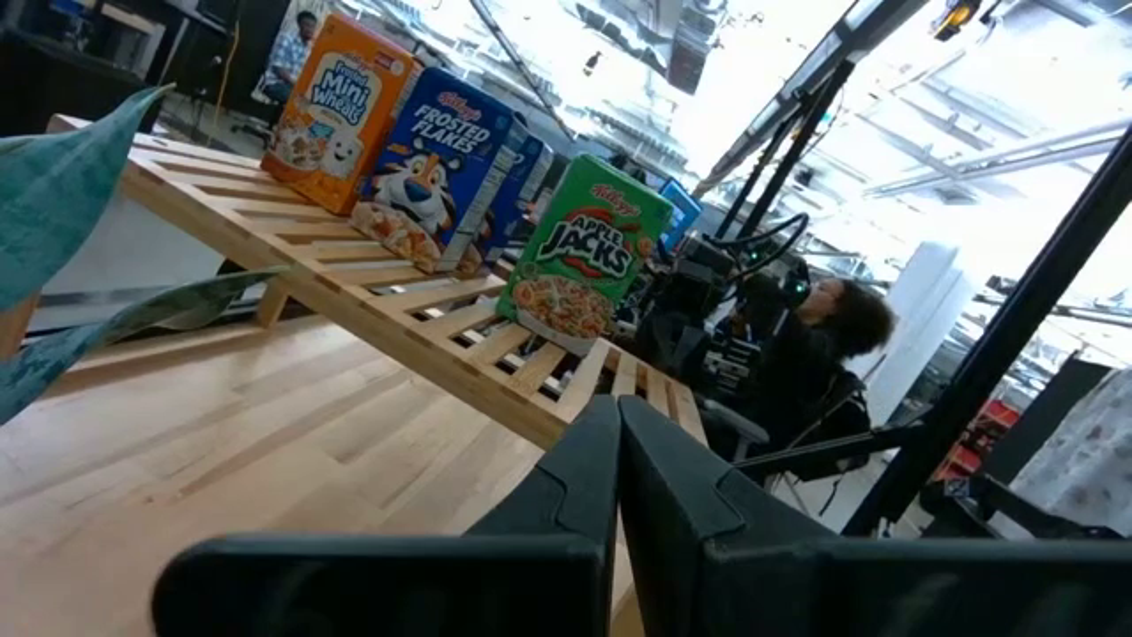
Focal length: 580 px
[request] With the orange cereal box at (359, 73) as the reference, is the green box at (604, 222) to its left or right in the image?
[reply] Right
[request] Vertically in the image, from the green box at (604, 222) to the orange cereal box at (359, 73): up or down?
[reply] Up
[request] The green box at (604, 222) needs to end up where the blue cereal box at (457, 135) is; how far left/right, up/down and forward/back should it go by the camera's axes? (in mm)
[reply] Left 104 millimetres; up 51 millimetres; back 49 millimetres
